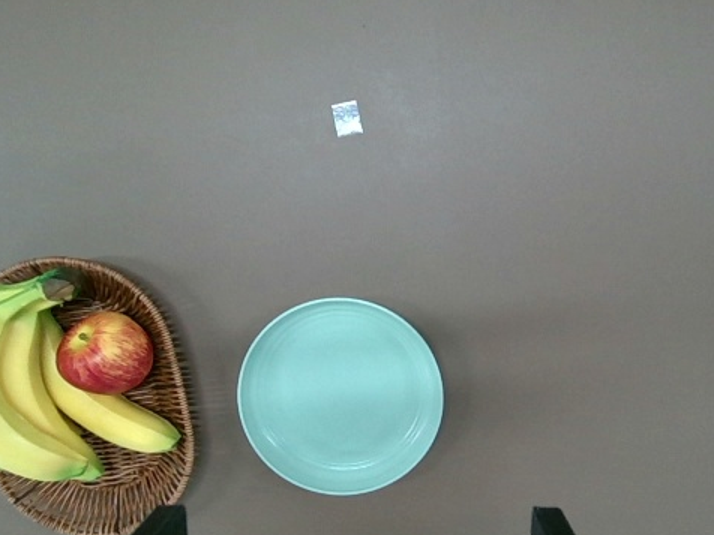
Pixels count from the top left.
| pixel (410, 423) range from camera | 56.8 centimetres |
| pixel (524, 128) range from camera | 54.0 centimetres |
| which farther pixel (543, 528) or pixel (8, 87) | pixel (8, 87) |
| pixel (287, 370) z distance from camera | 57.8 centimetres |
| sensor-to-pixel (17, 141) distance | 57.6 centimetres |
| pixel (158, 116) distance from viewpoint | 56.3 centimetres |
